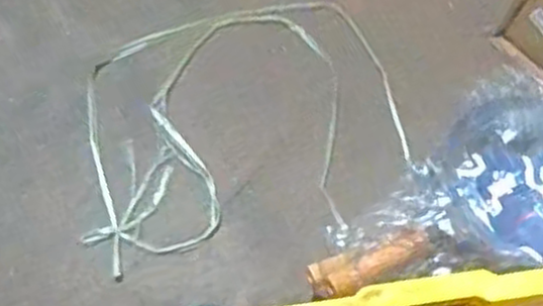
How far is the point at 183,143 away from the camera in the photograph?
106.6 cm

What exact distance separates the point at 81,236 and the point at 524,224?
1.937ft

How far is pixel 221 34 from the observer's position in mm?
1144

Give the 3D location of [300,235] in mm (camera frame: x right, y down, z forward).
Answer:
(38, 110, 1009)

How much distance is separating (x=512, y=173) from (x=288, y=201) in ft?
0.990

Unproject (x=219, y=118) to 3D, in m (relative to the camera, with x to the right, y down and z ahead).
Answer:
(-0.074, -0.049, 1.082)

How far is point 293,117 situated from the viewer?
1084mm

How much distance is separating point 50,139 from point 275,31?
1.213 feet

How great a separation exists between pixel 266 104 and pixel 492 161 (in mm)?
320

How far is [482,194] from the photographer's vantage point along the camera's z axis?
102.2 cm

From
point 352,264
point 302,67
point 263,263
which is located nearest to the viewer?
point 352,264

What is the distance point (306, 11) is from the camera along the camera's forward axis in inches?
46.21

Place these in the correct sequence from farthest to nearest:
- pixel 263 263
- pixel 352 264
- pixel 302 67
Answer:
pixel 302 67, pixel 263 263, pixel 352 264

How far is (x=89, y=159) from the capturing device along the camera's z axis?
1.056 meters

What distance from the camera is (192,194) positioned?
1042mm

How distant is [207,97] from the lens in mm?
1095

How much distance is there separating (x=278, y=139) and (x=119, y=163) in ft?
0.735

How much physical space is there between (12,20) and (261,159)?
476 mm

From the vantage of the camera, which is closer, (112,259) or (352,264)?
(352,264)

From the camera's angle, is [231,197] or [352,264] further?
[231,197]

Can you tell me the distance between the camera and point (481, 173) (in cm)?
102.8

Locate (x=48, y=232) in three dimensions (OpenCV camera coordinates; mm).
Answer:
(-303, 109, 1025)

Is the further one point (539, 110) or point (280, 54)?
point (280, 54)
